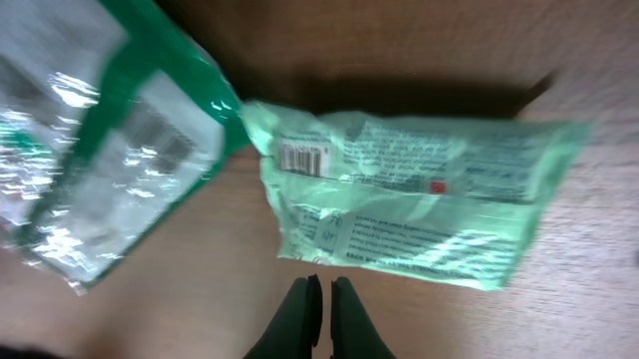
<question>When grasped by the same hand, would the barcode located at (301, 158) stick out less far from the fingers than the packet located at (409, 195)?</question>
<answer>yes</answer>
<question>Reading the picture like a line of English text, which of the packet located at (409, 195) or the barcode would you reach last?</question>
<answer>the packet</answer>
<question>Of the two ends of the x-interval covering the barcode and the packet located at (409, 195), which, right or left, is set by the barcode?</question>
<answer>left</answer>
